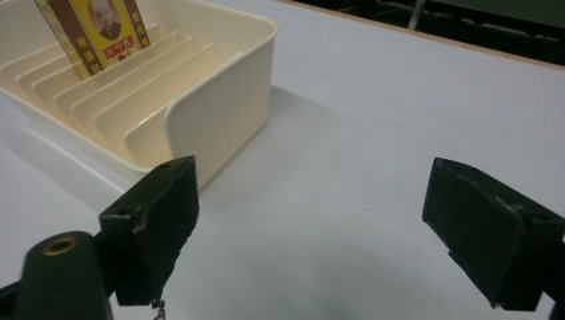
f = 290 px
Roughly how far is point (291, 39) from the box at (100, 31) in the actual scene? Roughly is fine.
24 cm.

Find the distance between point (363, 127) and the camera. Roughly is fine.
28 cm.

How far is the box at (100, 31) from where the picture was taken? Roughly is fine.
21 cm.

